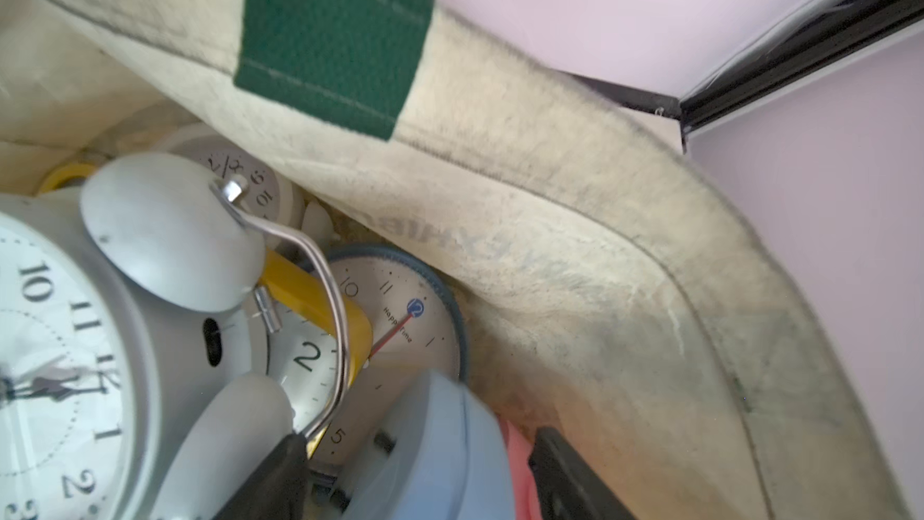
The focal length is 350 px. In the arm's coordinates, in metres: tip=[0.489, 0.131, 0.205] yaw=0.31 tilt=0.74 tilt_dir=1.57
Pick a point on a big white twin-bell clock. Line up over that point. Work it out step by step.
Big white twin-bell clock: at (30, 362)
Going straight down, the gripper lands at: (369, 394)
Error right in the image ≈ -0.101 m
Error up in the image ≈ 0.021 m
Image right, in the arm's axes = (cos(yaw), sin(yaw)) = (cos(0.31), sin(0.31)) = (0.952, 0.305)
Image up, in the arm's axes = (-sin(yaw), cos(yaw)) = (-0.305, 0.952)
Move = error right · image right + error up · image up = -0.101 · (0.952, 0.305) + 0.021 · (-0.305, 0.952) = (-0.103, -0.011) m
Goal = tip + move = (0.489, 0.131) + (-0.103, -0.011) = (0.386, 0.120) m
Distance to move = √((-0.103)² + (-0.011)²) = 0.104 m
Lined up before the move (within 0.02 m)? 0.104 ≥ 0.02, so no
